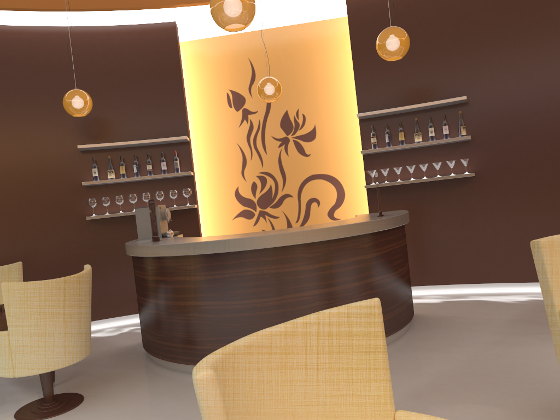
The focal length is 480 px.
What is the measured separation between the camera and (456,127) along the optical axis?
18.8 ft

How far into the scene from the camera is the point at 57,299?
3.38 m

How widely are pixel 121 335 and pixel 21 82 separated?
3.26 m

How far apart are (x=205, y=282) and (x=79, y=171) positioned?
311cm

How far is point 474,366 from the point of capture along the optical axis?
3516 millimetres

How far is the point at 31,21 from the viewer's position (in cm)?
598

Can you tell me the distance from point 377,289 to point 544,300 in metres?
1.69

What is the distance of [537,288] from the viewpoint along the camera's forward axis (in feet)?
18.3

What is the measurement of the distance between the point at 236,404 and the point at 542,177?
17.1ft

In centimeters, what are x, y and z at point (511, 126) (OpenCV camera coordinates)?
(261, -94, 548)

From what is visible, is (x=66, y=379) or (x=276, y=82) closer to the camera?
(x=66, y=379)

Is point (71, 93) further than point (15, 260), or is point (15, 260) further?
point (15, 260)

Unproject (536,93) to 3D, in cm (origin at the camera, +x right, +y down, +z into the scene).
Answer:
(282, -128, 534)

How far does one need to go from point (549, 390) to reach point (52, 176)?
5.58m

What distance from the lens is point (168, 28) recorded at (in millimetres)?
6274

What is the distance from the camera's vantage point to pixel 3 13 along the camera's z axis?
5.66 metres

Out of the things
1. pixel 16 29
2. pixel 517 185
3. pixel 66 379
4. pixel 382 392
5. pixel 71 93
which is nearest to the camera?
pixel 382 392

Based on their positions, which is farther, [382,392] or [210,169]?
[210,169]

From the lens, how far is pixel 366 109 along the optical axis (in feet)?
19.9

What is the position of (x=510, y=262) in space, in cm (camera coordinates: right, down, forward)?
(266, 61, 559)

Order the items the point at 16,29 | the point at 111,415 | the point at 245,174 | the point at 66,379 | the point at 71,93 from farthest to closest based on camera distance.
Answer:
the point at 245,174
the point at 16,29
the point at 71,93
the point at 66,379
the point at 111,415

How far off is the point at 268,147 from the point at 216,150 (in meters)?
0.76

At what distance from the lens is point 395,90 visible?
19.5 feet
